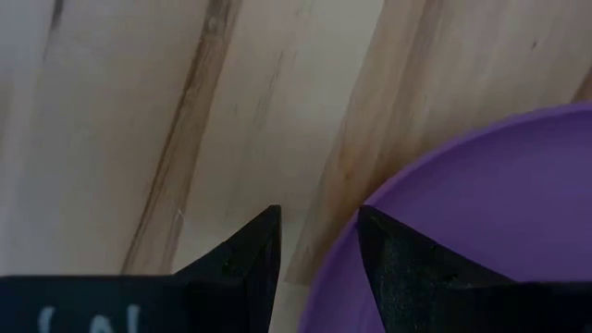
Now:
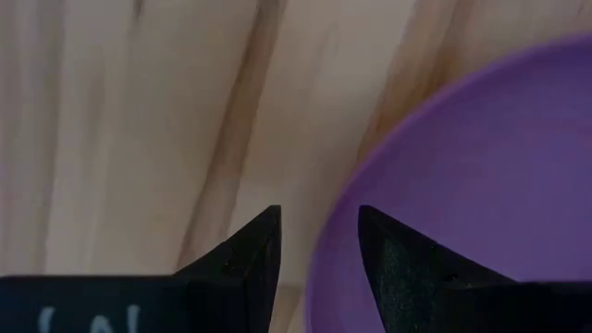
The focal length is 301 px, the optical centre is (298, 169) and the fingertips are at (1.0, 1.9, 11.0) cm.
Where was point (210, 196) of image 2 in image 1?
[149, 230]
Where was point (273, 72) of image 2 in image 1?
[221, 98]
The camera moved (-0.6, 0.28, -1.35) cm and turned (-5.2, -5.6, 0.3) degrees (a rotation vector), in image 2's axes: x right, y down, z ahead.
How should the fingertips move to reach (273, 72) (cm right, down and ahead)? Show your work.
Match in image 1: (221, 98)
Lens distortion: small
With the camera's turn undone = (221, 98) rotated by (5.2, 5.6, -0.3) degrees = (250, 71)
Shift in x = 250 - 273 = -23 px
Pixels from centre = 250 - 298 = -48 px
Depth = (focal length · move right - pixels from centre · move ahead) / shift = (301 · (-0.6) - (-48) · (-1.35)) / (-23) = (-180.6 - 64.8) / (-23) = -245.4 / (-23) = 10.7 cm
Right of the camera = (x - centre x) · depth / focal length = (273 - 298) · 10.7 / 301 = -0.9 cm
Down from the camera = (y - centre y) · depth / focal length = (72 - 169) · 10.7 / 301 = -3.4 cm
From the fingertips = (right, down, depth) - fingertips = (-0.9, -3.4, 10.7) - (1.0, 1.9, 11.0) = (-1.9, -5.3, -0.3) cm
Would the fingertips close on that exact spot? no
